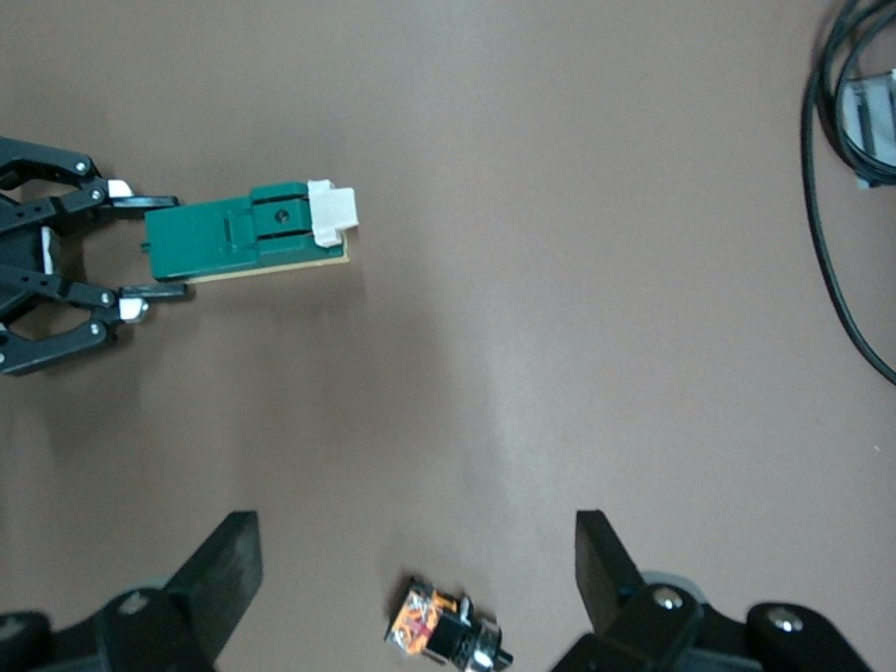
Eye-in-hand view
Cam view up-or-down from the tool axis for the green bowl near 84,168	not in frame
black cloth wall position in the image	not in view
the small black-and-orange push button near 445,636 lateral offset from jaws	right by 9 millimetres
